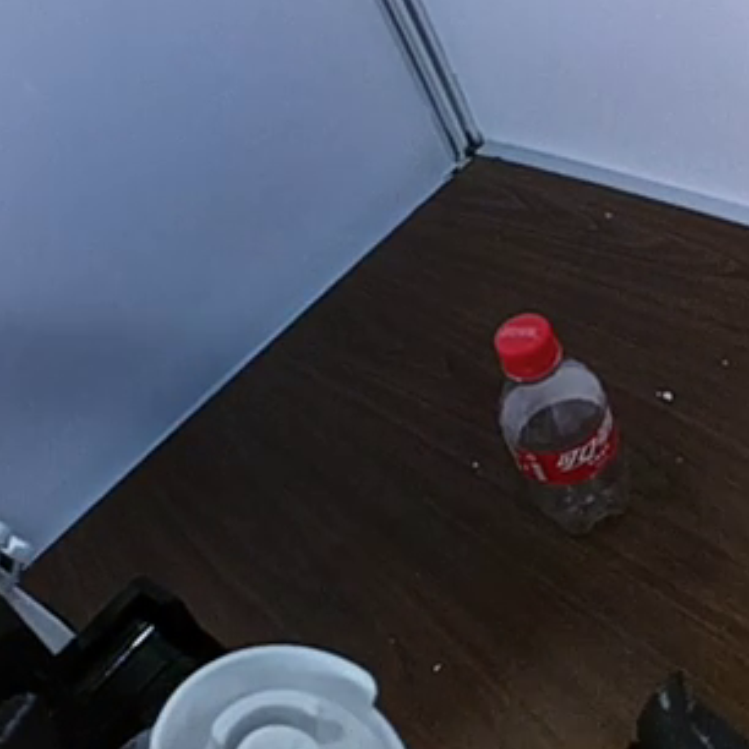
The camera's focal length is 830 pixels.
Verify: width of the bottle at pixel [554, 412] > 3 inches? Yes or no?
No
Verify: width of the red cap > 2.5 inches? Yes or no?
No
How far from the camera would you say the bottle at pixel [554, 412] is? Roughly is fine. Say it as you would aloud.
Seventeen inches
